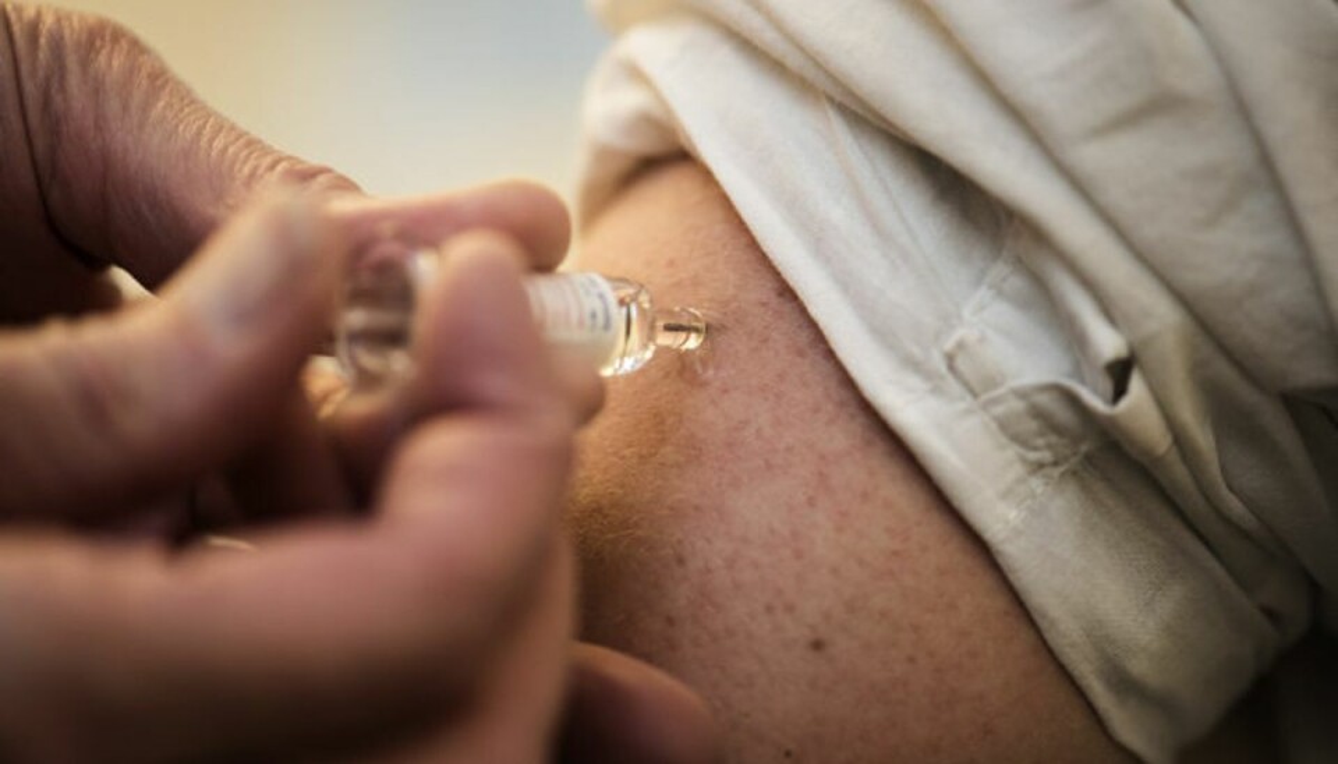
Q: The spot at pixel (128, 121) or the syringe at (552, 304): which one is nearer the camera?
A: The syringe at (552, 304) is closest.
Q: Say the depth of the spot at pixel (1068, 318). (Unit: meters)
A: Depth: 0.275 m.
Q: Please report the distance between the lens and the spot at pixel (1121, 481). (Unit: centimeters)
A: Approximately 28.5 cm.
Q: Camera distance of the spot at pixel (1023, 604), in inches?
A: The camera is 11.2 in from the spot at pixel (1023, 604).
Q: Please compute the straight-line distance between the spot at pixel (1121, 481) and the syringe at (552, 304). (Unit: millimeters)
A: The distance is about 97 mm.
